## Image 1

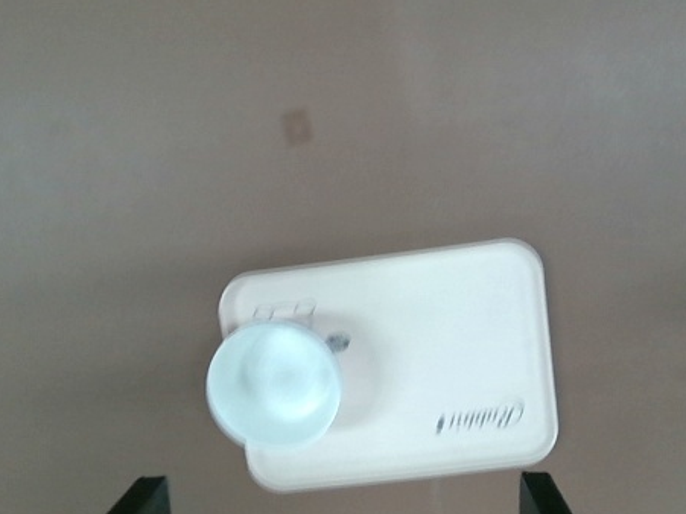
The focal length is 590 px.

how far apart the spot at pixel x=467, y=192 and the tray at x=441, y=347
14.9 cm
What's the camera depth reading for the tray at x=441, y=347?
55.9 cm
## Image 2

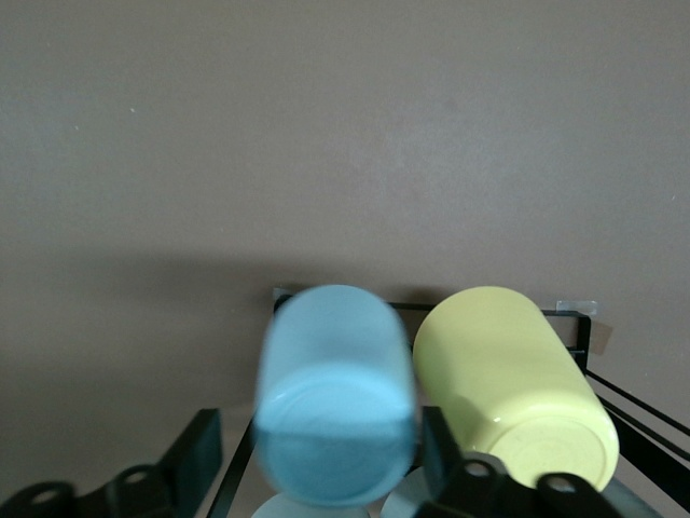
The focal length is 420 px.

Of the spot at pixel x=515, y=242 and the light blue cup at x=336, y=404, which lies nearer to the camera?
the light blue cup at x=336, y=404
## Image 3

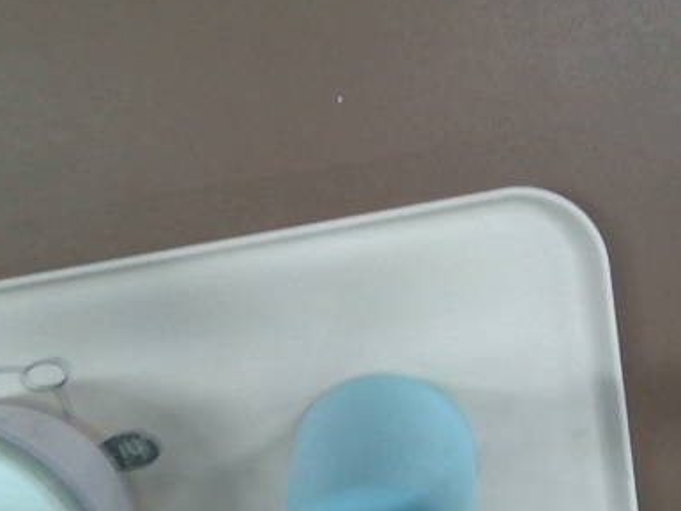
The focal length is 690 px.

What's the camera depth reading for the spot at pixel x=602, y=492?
26.7 cm
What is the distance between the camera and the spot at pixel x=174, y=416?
28.0 cm
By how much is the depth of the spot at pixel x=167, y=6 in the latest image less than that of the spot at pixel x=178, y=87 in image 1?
29.1 cm
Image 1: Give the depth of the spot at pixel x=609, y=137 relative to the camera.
51.4 cm
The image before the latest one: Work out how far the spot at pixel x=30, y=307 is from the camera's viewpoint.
29.9 cm
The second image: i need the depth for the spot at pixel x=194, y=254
29.9 cm
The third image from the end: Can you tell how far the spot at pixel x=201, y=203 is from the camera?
56.7 cm
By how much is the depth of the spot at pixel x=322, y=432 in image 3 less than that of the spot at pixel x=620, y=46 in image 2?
4.5 cm
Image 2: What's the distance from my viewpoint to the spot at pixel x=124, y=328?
30.3 cm
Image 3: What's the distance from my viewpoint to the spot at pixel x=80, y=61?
26.7 cm
